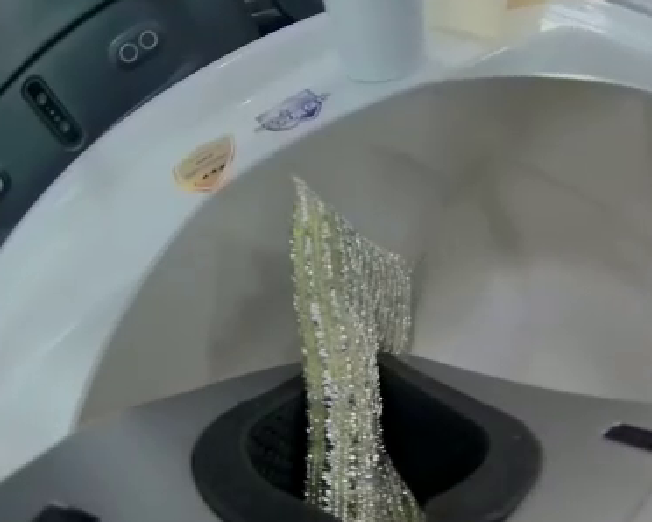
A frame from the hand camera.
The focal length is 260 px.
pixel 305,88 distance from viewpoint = 0.137 m.
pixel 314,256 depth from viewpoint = 0.088 m.
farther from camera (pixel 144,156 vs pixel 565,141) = Pixel 144,156.
